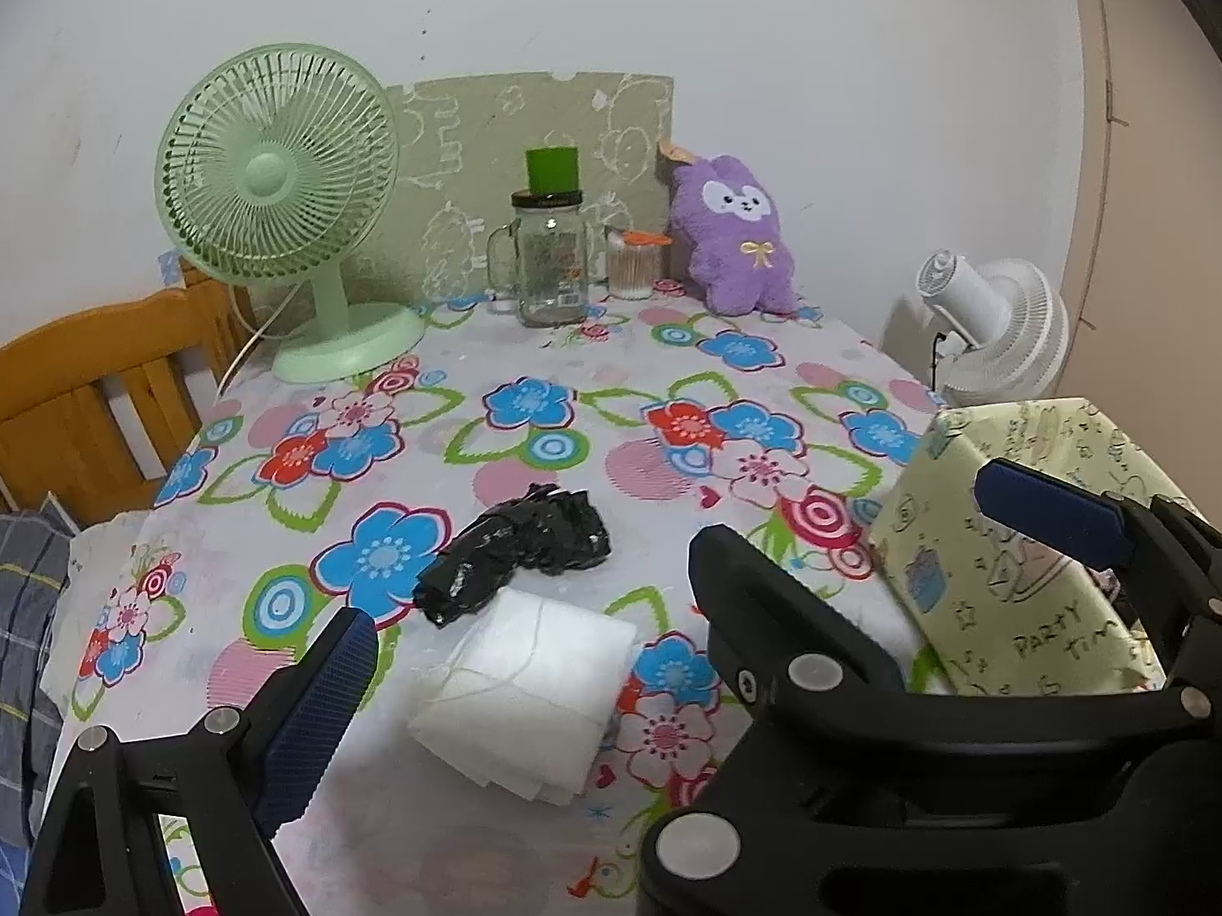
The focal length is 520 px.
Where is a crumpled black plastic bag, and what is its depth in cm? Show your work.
Position in the image: (516, 549)
Edges: (415, 584), (598, 511)
Size in the image = sqrt((598 - 415)**2 + (584 - 511)**2) = 197 px
Physical size ~ 10.0 cm
Depth = focal length * physical size / size in the image = 520 * 10.0 / 197 = 26.4 cm
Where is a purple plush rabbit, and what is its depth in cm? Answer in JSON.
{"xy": [734, 232], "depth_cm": 52.0}
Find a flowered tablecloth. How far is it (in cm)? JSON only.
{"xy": [562, 420], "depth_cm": 38.3}
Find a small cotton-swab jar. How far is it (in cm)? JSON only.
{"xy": [634, 266], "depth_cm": 56.7}
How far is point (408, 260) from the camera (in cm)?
58.1
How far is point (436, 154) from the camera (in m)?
0.51
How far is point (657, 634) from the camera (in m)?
0.23
